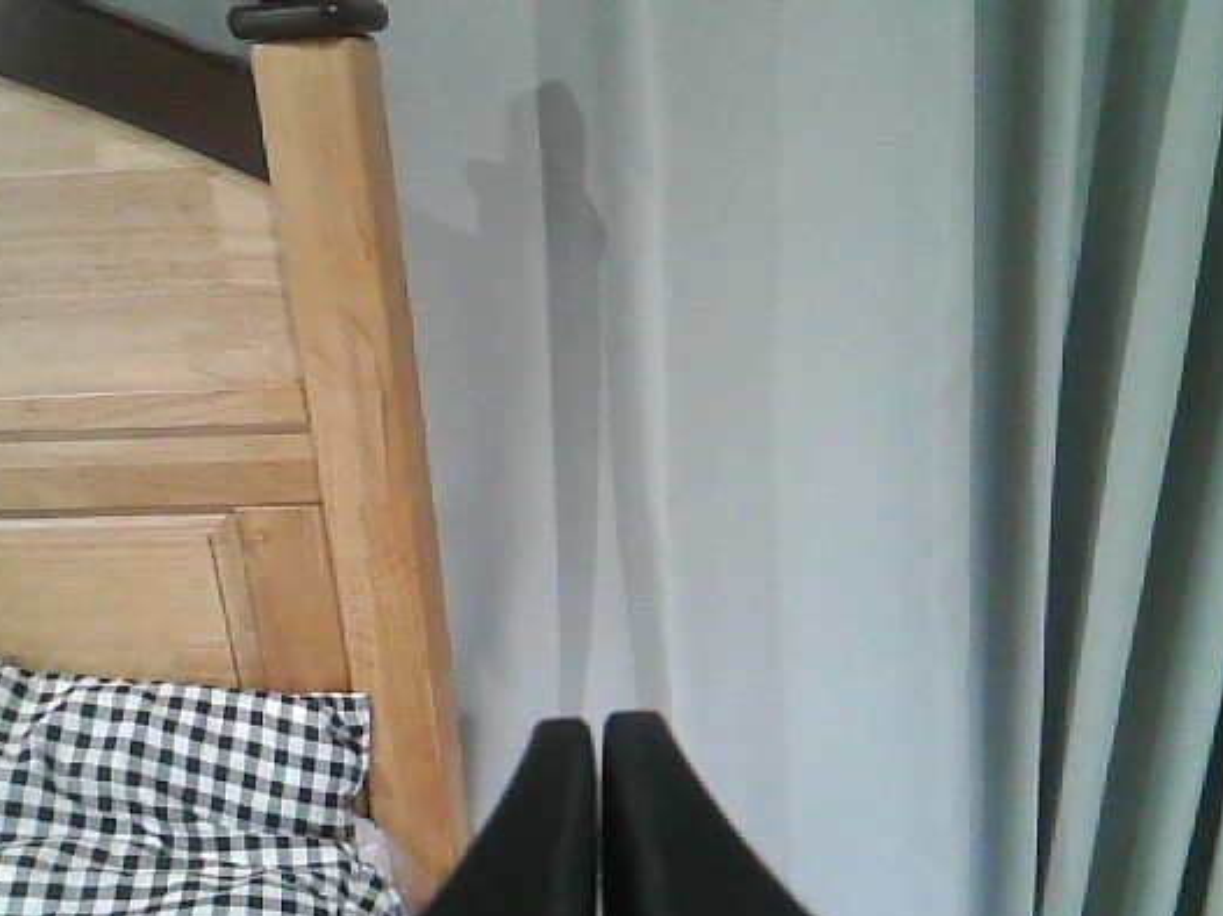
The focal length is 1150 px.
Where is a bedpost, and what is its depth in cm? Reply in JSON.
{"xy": [319, 87], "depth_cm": 66.9}
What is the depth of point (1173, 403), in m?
0.905
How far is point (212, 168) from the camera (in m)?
0.712
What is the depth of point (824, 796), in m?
0.915
